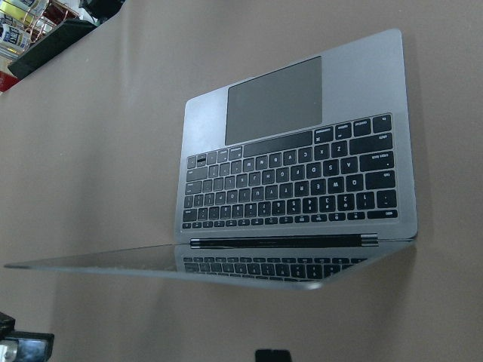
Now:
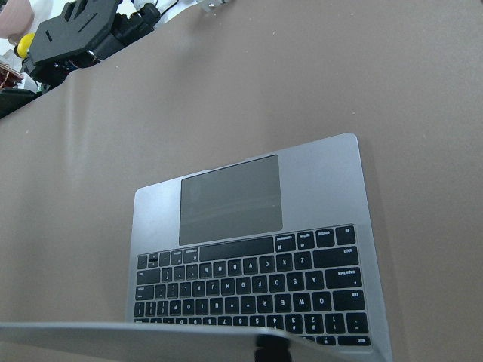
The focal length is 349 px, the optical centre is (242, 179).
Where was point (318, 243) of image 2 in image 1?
[354, 133]
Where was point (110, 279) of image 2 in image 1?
[163, 180]
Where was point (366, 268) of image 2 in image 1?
[399, 151]
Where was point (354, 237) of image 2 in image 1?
[390, 124]
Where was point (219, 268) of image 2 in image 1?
[261, 162]
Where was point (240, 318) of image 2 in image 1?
[278, 202]
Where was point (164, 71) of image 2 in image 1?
out of view
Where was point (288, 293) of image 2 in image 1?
[323, 178]
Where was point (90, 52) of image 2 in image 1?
out of view
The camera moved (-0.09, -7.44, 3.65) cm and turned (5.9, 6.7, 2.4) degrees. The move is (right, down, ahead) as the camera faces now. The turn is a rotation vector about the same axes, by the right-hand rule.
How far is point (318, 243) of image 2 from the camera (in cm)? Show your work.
Match in image 1: (354, 133)
Lens distortion: small
Without the rotation = (354, 133) rotated by (-5.9, -6.7, -2.4) degrees = (308, 166)
Disparity in y = 166 - 243 = -77 px
Pixels from centre = 166 - 179 = -13 px
Depth = (focal length · move down - pixels from centre · move ahead) / disparity = (349 · (-7.44) - (-13) · 3.65) / (-77) = (-2596.56 - (-47.45)) / (-77) = -2549.11 / (-77) = 33.1 cm
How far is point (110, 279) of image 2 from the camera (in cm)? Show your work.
Match in image 1: (163, 180)
Lens distortion: small
Without the rotation = (163, 180) rotated by (-5.9, -6.7, -2.4) degrees = (119, 221)
Disparity in y = 221 - 279 = -58 px
Pixels from centre = 221 - 179 = 42 px
Depth = (focal length · move down - pixels from centre · move ahead) / disparity = (349 · (-7.44) - 42 · 3.65) / (-58) = (-2596.56 - 153.3) / (-58) = -2749.86 / (-58) = 47.4 cm
